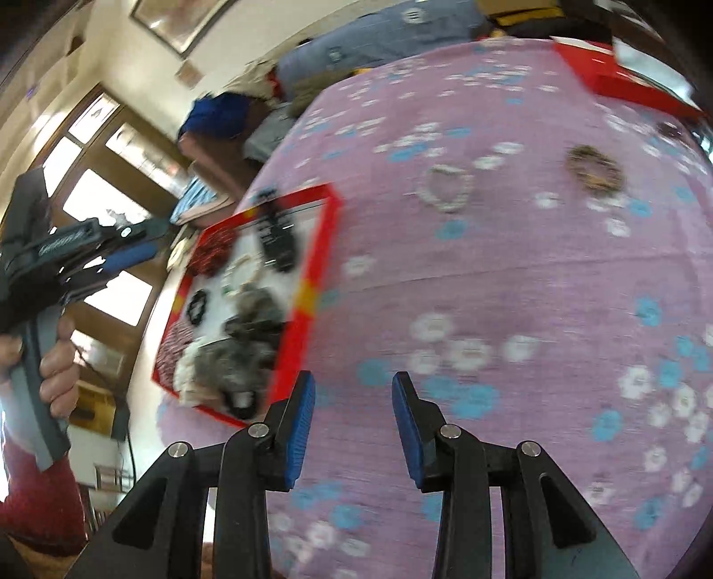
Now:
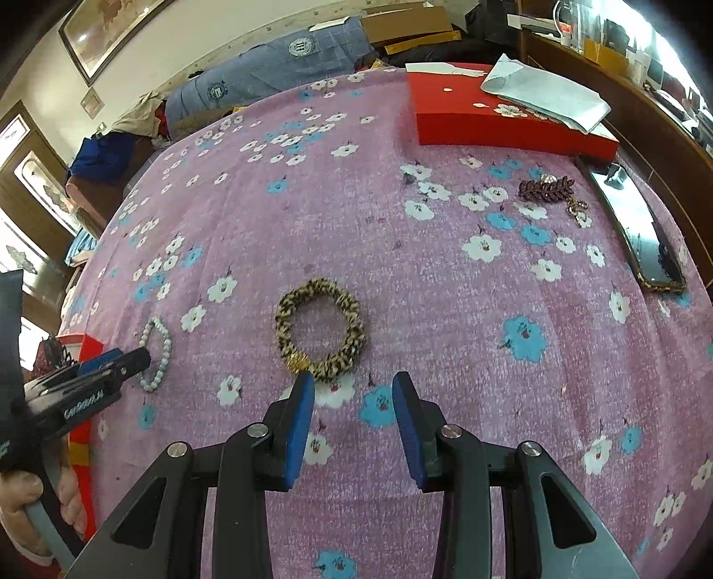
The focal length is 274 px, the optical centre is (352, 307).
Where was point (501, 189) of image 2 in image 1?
[650, 126]
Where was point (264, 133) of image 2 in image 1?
[462, 71]
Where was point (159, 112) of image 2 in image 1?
[271, 76]
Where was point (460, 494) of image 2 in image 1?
on the gripper
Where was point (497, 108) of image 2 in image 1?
[632, 78]
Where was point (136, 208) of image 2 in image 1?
[329, 119]
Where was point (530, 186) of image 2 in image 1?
[663, 126]
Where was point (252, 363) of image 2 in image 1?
[561, 185]
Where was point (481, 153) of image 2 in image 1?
[631, 105]
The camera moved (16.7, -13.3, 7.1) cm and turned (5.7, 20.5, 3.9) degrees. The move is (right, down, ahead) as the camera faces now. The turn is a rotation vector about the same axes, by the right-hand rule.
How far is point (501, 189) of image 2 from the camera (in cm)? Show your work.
Same point in image 1: (650, 126)
Lens distortion: too large to triangulate
Depth: about 17.9 cm
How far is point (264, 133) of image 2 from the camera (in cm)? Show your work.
Same point in image 1: (462, 71)
Lens distortion: too large to triangulate
Depth: about 32.8 cm
